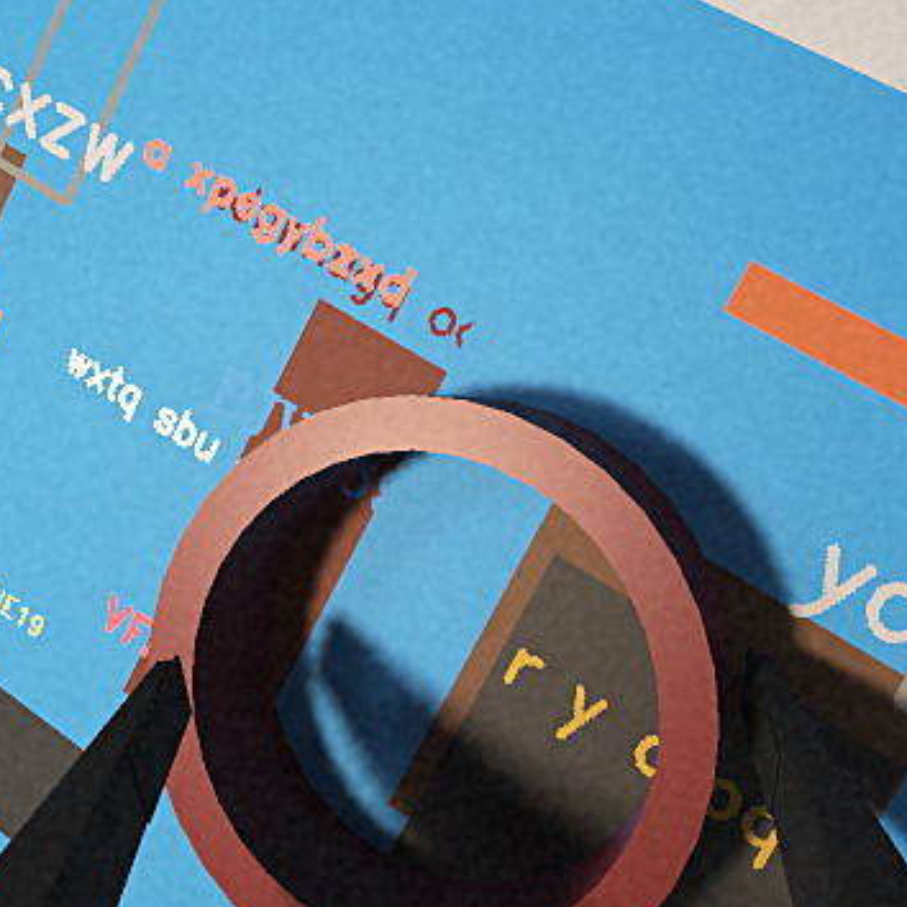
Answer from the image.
**Question:** Would the tool's pointing direction hit within 1in of point (254, 716)? (Y/N)
**Answer:** N

**Question:** Is the gripper more to the left than the roll of tape @ (293, 828) is? (Y/N)
**Answer:** N

**Question:** whats the distance to point (144, 567) from the gripper fingers
[inches] Digits only.
**Answer:** 2.9

**Question:** How much do I need to move up or down, in my own frame, to center the gripper on the roll of tape @ (293, 828) (inches)? Digits only. Positive means up.
**Answer:** -1.2

**Question:** How far forward is point (254, 716), measured from the fingertips along where the gripper points (inches)? Digits only.
**Answer:** 0.5

